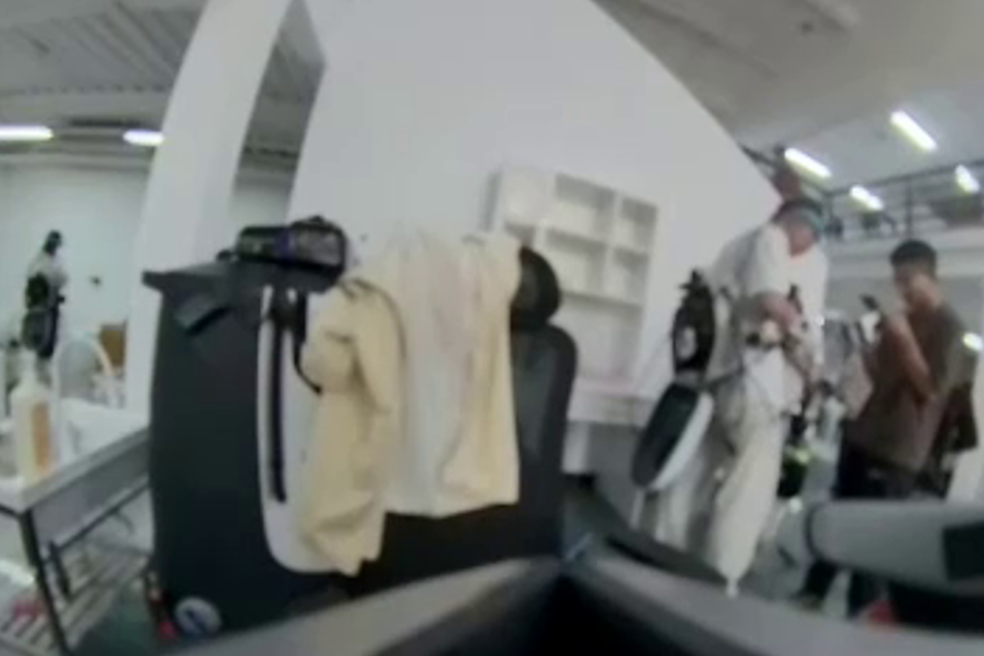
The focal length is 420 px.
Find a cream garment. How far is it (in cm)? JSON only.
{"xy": [405, 354], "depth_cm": 60.9}
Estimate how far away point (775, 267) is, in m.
1.300
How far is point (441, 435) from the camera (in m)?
0.672
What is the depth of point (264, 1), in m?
1.135
